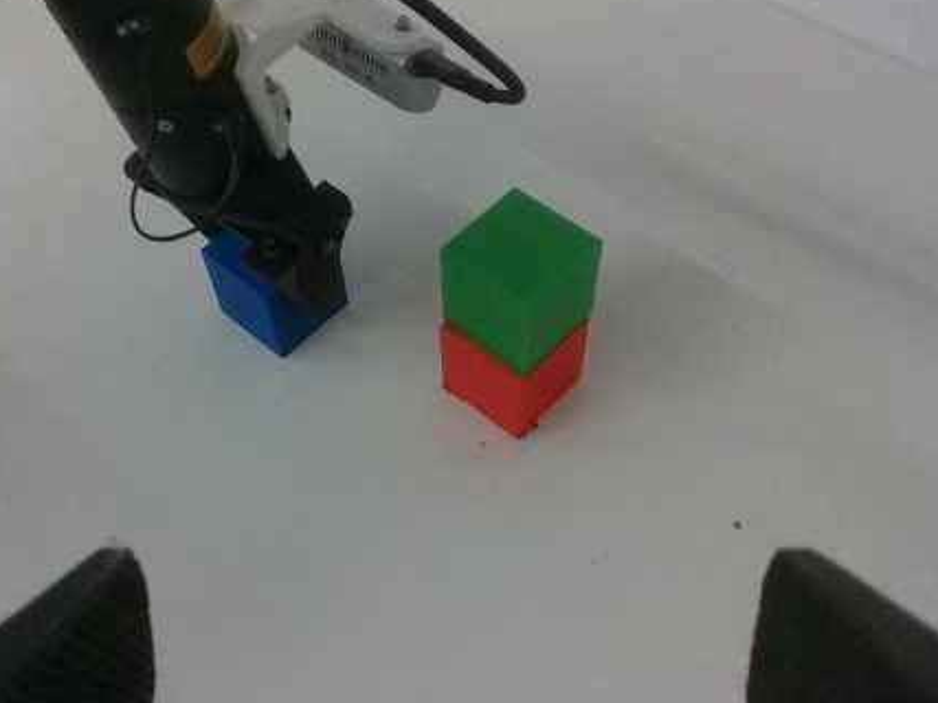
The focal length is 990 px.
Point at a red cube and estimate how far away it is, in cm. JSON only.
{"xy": [512, 396], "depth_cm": 45.7}
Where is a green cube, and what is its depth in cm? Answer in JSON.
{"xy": [521, 260], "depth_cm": 40.8}
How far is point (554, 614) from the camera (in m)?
0.431
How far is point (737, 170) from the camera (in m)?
0.569
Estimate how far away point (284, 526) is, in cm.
46.3
